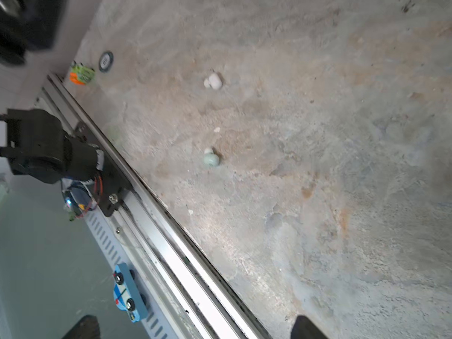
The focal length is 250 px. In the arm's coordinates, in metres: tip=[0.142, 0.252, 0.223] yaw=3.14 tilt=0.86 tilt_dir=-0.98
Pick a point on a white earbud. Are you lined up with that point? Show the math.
White earbud: at (212, 80)
Going straight down, the gripper lands at: (301, 272)
Error right in the picture ≈ -0.094 m
Error up in the picture ≈ 0.233 m
Picture right, in the arm's axes = (cos(yaw), sin(yaw)) = (cos(3.14), sin(3.14)) = (-1.000, 0.002)
Picture up, in the arm's axes = (-sin(yaw), cos(yaw)) = (-0.002, -1.000)
Move = error right × picture right + error up × picture up = -0.094 × (-1.000, 0.002) + 0.233 × (-0.002, -1.000) = (0.094, -0.233) m
Goal = tip + move = (0.142, 0.252) + (0.094, -0.233) = (0.236, 0.019) m
Distance to move = √(0.094² + (-0.233)²) = 0.251 m
Lined up (within 0.02 m)? 0.251 ≥ 0.02, so no
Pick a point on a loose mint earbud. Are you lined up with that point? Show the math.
Loose mint earbud: at (210, 158)
Going straight down, the gripper lands at: (301, 272)
Error right in the picture ≈ -0.102 m
Error up in the picture ≈ 0.132 m
Picture right, in the arm's axes = (cos(yaw), sin(yaw)) = (cos(3.14), sin(3.14)) = (-1.000, 0.002)
Picture up, in the arm's axes = (-sin(yaw), cos(yaw)) = (-0.002, -1.000)
Move = error right × picture right + error up × picture up = -0.102 × (-1.000, 0.002) + 0.132 × (-0.002, -1.000) = (0.102, -0.132) m
Goal = tip + move = (0.142, 0.252) + (0.102, -0.132) = (0.244, 0.120) m
Distance to move = √(0.102² + (-0.132)²) = 0.167 m
Lined up (within 0.02 m)? 0.167 ≥ 0.02, so no
